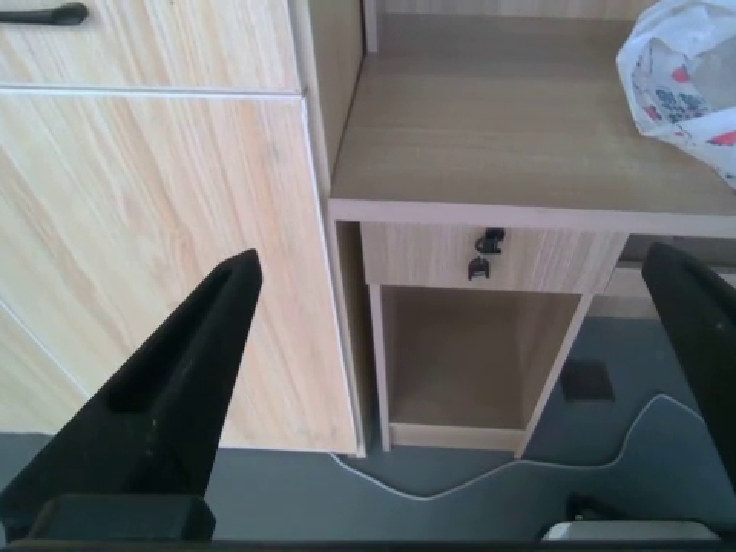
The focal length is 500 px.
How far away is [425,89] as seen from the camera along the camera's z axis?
0.629 meters

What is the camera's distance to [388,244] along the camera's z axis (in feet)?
1.815

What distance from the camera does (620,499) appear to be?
0.935m

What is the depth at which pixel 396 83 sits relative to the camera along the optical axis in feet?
2.104

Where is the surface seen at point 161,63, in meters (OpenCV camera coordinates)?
(-0.163, -0.168, 0.410)

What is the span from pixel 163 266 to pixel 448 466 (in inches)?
27.26

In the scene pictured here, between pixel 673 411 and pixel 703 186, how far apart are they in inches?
28.79

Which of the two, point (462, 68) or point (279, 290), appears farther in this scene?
point (462, 68)

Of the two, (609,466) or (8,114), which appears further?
(609,466)

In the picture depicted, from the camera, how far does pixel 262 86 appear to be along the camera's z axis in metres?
0.418

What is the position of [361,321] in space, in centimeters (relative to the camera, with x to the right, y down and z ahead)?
(-0.9, 6.6, 72.6)

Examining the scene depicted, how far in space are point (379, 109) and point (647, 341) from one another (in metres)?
0.911

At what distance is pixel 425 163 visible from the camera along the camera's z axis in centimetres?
53.3

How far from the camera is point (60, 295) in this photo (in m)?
0.640

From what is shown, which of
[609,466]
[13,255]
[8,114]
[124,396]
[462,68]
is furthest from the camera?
[609,466]

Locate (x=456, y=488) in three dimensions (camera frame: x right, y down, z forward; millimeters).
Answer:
(174, 419, 967)

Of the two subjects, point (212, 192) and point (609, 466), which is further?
point (609, 466)

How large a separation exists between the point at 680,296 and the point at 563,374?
1073 millimetres

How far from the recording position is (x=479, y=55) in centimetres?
68.6

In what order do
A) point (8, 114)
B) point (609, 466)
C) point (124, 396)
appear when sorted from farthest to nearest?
point (609, 466)
point (8, 114)
point (124, 396)

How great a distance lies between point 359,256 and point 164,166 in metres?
0.256

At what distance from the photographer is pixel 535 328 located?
850mm

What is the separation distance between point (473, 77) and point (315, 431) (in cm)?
62.1
